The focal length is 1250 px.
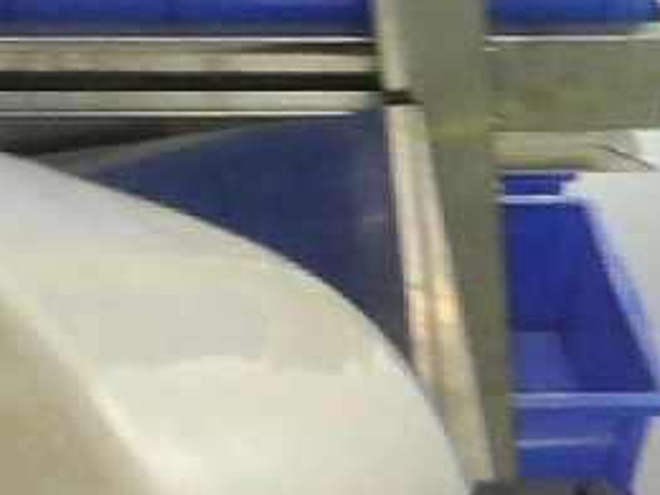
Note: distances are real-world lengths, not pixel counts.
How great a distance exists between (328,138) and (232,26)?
11.3 centimetres

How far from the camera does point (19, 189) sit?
110 mm

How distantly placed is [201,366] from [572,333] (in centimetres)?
132.6

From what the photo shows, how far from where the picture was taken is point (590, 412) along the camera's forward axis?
1.09 meters

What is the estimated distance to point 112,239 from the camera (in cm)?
10.8

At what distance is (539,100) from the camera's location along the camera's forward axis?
0.80 m

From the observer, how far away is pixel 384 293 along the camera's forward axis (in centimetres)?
59.0

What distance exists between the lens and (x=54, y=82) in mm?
782

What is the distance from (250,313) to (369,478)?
0.060ft

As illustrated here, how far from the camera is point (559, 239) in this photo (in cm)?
138.6

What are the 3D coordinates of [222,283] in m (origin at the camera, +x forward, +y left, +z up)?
(0.115, 0.010, -0.003)

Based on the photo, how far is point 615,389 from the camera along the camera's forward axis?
122.6cm

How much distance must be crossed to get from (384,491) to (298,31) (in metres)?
0.69

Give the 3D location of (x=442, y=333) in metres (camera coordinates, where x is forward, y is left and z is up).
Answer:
(0.568, -0.051, -0.039)

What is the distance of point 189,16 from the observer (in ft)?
2.61

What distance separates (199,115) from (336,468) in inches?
26.26

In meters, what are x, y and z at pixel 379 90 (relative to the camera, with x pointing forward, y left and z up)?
(0.771, -0.031, 0.098)
